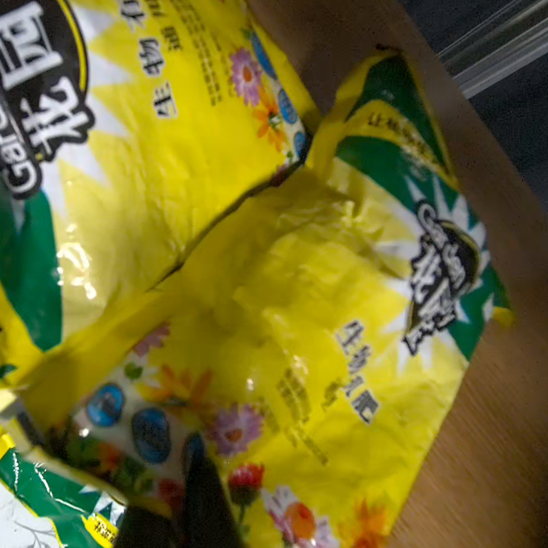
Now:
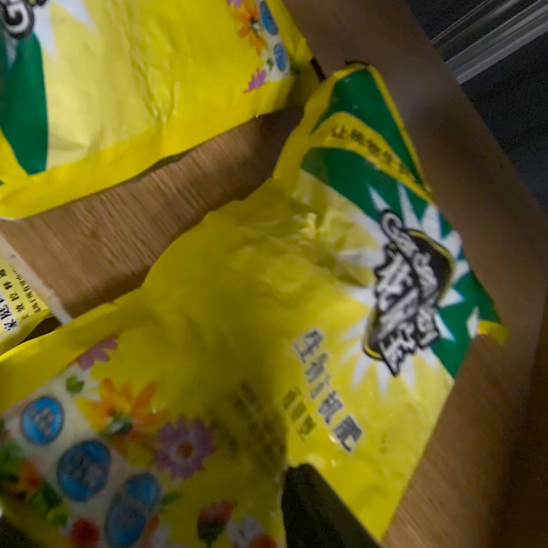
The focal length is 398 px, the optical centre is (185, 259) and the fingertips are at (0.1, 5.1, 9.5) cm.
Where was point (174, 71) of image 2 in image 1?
[192, 197]
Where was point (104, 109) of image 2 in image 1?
[121, 262]
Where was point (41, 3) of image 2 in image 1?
[48, 159]
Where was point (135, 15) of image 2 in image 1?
[149, 152]
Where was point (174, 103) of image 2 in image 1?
[192, 229]
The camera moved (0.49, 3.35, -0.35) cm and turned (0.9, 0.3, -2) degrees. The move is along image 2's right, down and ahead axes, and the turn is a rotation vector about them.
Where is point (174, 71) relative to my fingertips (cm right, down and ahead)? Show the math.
In image 1: (192, 197)
Lens distortion: small
With the camera's turn undone = (192, 197) rotated by (-0.9, -0.3, 2) degrees = (192, 204)
Parallax in y = 204 - 71 = 133 px
Pixels from centre = 204 - 259 = -55 px
Depth = (focal length * move down - pixels from centre * move ahead) / parallax = (398 * 3.35 - (-55) * (-0.35)) / 133 = (1333.3 - 19.25) / 133 = 1314.05 / 133 = 9.9 cm
Right of the camera: about -0.3 cm
Down from the camera: about -4.3 cm
Offset = (right, down, depth) - fingertips = (-0.3, -4.3, 9.9) - (0.1, 5.1, 9.5) = (-0.4, -9.4, 0.4) cm
Between the fingers? no
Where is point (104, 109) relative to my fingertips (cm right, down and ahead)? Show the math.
In image 1: (121, 262)
Lens distortion: small
With the camera's turn undone = (121, 262) rotated by (-0.9, -0.3, 2) degrees = (119, 266)
Parallax in y = 266 - 109 = 157 px
Pixels from centre = 266 - 259 = 7 px
Depth = (focal length * move down - pixels from centre * move ahead) / parallax = (398 * 3.35 - 7 * (-0.35)) / 157 = (1333.3 - (-2.45)) / 157 = 1335.75 / 157 = 8.5 cm
Right of the camera: about -1.7 cm
Down from the camera: about -3.0 cm
Offset = (right, down, depth) - fingertips = (-1.7, -3.0, 8.5) - (0.1, 5.1, 9.5) = (-1.8, -8.1, -1.0) cm
Between the fingers? no
